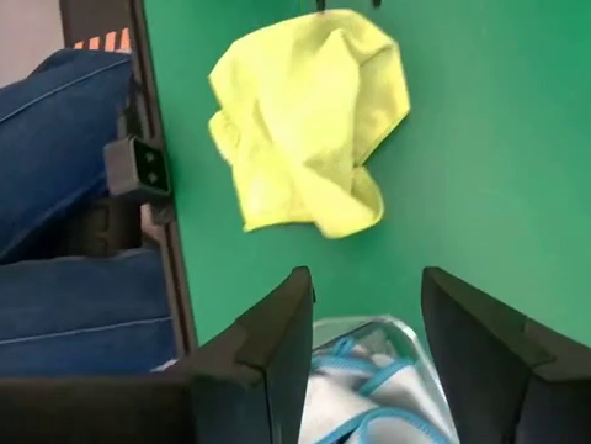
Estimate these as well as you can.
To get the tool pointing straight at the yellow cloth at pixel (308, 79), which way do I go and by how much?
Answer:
Roughly 0.026 meters to the left and 0.050 meters up.
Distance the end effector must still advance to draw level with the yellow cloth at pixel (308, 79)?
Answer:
The yellow cloth at pixel (308, 79) is 0.212 meters ahead.
